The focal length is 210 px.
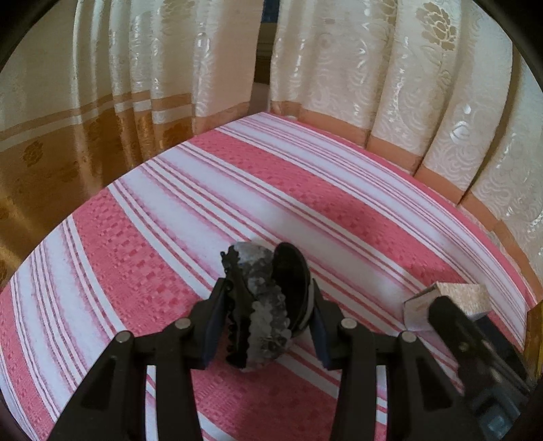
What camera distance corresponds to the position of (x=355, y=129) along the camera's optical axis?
0.279 m

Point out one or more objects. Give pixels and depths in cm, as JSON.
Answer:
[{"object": "pink-and-white striped cloth", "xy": [170, 237], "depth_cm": 14.7}]

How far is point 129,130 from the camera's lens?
0.548 metres

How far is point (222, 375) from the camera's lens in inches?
3.63

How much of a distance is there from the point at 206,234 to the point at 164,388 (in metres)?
0.119

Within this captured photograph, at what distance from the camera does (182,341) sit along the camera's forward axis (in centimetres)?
6.6

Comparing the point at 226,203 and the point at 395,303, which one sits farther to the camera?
the point at 226,203

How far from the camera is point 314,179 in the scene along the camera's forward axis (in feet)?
0.696

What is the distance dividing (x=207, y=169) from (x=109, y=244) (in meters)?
0.123

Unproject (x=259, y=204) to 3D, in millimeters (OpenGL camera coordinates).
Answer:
(-5, 24, -179)

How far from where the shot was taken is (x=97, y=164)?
0.604m

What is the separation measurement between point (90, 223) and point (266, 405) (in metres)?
0.205

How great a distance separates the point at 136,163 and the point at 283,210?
28.75 inches

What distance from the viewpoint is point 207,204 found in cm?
17.3

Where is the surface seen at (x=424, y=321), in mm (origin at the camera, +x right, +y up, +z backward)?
(104, -59, -97)

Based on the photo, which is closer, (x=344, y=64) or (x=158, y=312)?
(x=158, y=312)

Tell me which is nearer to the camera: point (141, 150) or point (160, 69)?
point (160, 69)

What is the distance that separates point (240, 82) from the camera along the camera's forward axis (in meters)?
0.268
